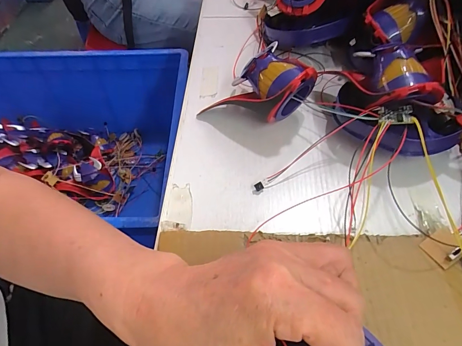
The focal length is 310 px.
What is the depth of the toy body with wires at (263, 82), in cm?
30.7
